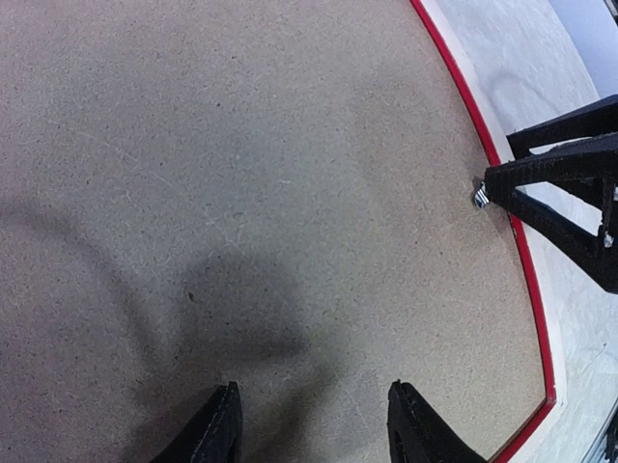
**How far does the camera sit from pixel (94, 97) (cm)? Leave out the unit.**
9.2

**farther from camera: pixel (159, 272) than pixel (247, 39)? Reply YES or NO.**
NO

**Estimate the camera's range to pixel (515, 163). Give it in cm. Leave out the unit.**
13.2

